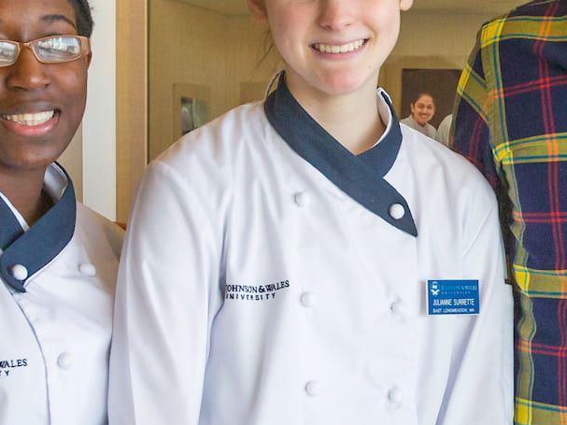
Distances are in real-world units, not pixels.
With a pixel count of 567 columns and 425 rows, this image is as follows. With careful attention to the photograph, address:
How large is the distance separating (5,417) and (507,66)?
0.79m

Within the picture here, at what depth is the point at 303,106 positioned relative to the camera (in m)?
1.52

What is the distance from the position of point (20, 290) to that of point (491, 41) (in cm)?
71

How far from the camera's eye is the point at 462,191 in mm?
1556

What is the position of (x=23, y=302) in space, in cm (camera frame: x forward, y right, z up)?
(149, -29, -10)

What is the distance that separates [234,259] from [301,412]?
0.64ft

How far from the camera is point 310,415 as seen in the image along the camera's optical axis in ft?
4.64

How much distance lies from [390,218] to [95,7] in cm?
108

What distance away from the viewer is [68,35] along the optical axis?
1594 mm

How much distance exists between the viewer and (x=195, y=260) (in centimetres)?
145

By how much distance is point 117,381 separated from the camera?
57.5 inches

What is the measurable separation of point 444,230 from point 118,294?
399mm

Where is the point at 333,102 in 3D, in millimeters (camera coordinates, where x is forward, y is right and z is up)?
(1526, 63, 137)

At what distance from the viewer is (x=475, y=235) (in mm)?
1547

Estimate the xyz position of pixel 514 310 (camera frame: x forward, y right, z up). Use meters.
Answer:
(1.65, 0.31, -0.14)

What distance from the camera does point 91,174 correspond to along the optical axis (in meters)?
2.38

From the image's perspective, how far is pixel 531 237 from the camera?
63.6 inches

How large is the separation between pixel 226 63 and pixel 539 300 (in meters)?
1.12
